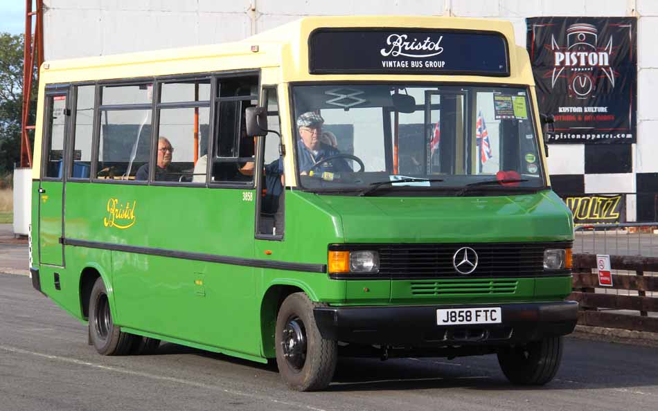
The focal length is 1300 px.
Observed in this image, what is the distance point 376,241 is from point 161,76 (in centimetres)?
378

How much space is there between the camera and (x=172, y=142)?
38.4 ft

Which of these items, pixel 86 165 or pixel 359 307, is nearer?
pixel 359 307

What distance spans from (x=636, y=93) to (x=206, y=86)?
28.2 meters

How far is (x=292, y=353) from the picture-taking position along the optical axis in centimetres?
977

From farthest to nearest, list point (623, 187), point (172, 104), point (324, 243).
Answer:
point (623, 187) → point (172, 104) → point (324, 243)

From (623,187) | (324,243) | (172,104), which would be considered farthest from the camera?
(623,187)

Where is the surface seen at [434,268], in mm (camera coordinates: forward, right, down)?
(9266, 754, 447)

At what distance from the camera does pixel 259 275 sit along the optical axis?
10117mm

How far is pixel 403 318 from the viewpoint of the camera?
360 inches

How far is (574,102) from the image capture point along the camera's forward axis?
37531 mm

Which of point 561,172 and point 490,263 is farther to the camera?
point 561,172

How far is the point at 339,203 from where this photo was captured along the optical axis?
30.6 ft

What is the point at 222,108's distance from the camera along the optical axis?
1088cm

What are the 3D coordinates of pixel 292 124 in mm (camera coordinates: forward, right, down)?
(9828, -275, -616)

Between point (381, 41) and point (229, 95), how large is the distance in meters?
1.47

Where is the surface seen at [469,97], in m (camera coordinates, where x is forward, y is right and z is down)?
(10.24, 1.11, -0.85)

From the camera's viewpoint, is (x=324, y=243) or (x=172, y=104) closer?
(x=324, y=243)

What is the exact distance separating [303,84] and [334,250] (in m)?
1.51

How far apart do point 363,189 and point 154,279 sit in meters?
2.97

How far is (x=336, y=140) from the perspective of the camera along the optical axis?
977cm

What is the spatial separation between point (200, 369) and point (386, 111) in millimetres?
2995

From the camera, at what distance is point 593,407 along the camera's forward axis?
902 cm
